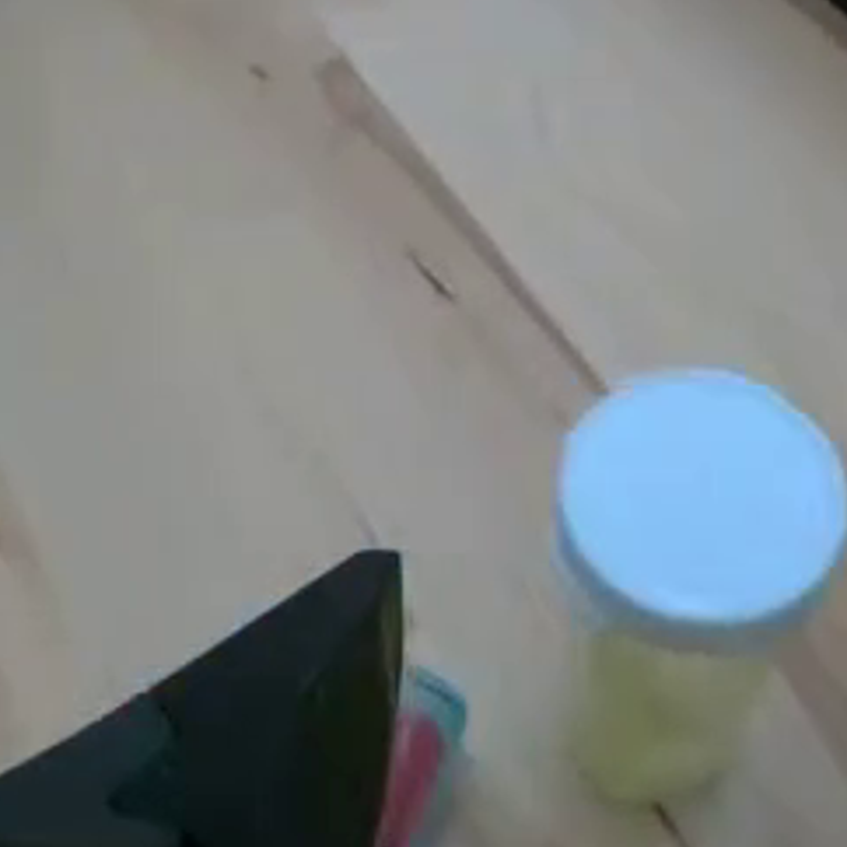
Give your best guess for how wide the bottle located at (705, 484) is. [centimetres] 2.2 centimetres
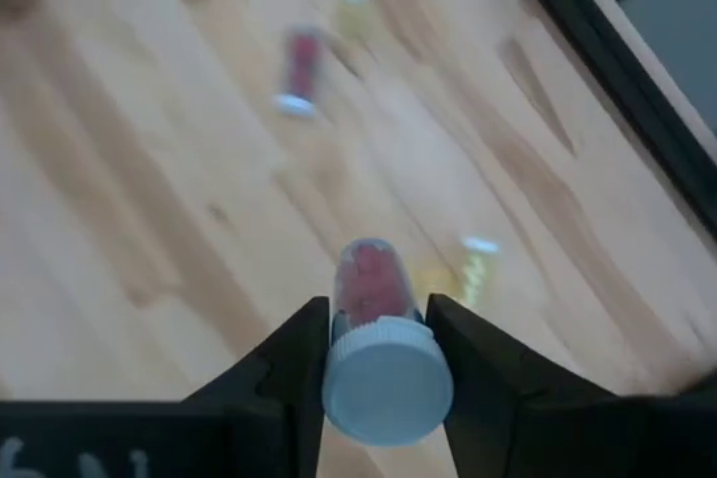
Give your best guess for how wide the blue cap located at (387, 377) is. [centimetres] 2.4 centimetres
